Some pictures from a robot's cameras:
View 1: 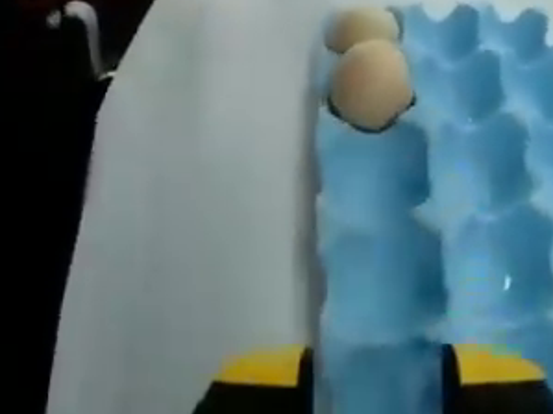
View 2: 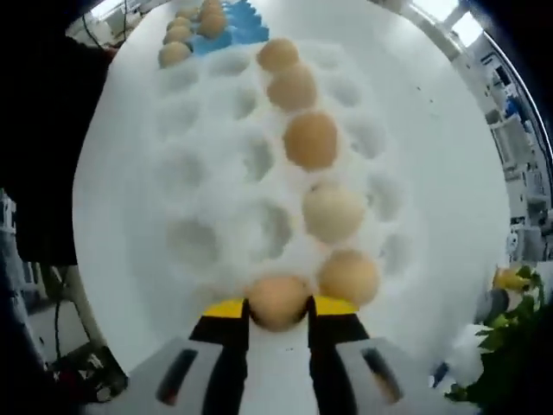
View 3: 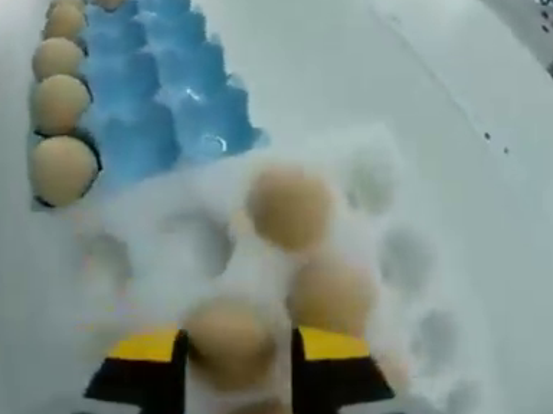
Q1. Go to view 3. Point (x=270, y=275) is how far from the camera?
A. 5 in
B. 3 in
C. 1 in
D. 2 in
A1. A

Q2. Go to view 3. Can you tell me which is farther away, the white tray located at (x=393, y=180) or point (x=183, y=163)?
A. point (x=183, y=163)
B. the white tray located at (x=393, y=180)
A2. B

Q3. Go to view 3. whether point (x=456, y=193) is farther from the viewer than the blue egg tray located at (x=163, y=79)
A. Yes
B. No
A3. A

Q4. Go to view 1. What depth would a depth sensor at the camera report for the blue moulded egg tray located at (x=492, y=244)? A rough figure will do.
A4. 6 in

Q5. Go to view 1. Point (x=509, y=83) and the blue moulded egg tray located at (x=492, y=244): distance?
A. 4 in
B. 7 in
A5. A

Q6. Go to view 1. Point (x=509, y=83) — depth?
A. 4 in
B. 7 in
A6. B

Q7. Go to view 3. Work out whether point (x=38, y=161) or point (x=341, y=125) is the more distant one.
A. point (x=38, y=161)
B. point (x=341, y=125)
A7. B

